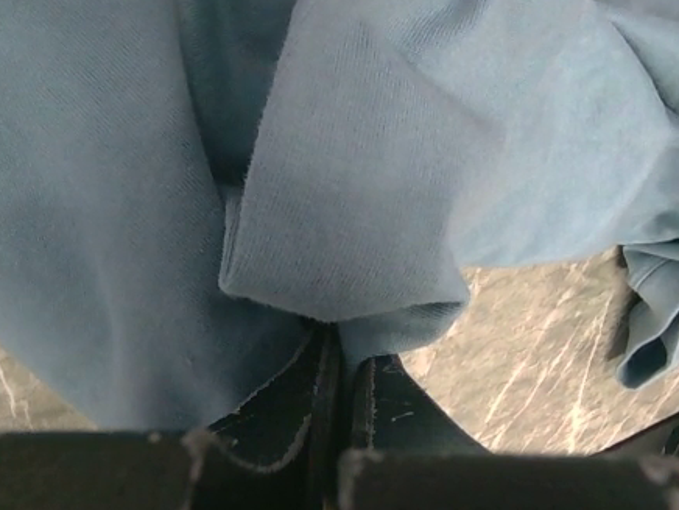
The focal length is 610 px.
Query: What's the as-the-crow-flies distance from the surface at [639, 404] to the surface at [28, 211]? Roughly is fine. Don't use digits.
Result: Four hundred twenty millimetres.
Query: For this image, determine the depth of the surface at [28, 211]. Roughly is fine. Don't use digits.
Result: One hundred forty-seven millimetres.
Query: how far behind the surface at [483, 183], depth-wise, is the surface at [639, 404]? Roughly is fine. Don't use digits.
Result: Two hundred eighty-five millimetres.
Query: Which would the camera see as farther away: the surface at [572, 95] or the surface at [312, 279]?
Result: The surface at [572, 95].
